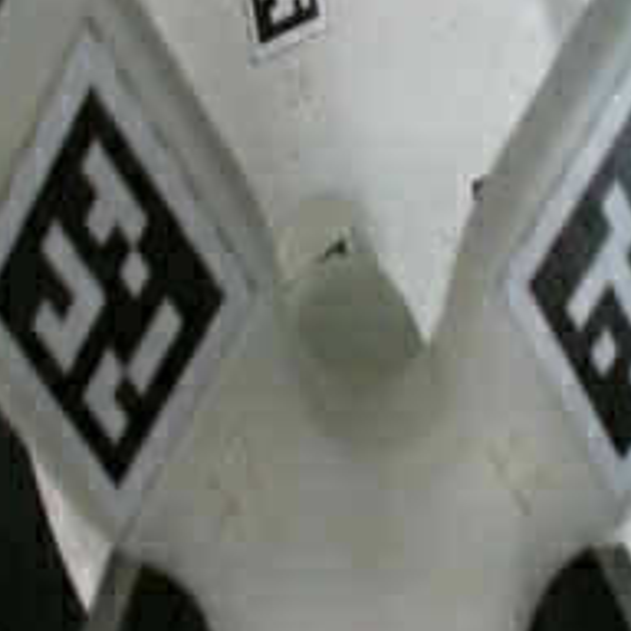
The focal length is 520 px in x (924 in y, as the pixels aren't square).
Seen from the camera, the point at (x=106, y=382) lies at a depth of 2.5 inches.
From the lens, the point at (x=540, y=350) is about 2.5 inches away.
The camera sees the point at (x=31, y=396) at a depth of 2.5 inches.
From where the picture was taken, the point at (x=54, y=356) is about 2.4 inches away.
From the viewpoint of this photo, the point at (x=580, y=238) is 2.3 inches away.
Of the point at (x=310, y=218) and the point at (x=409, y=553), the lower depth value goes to the point at (x=409, y=553).
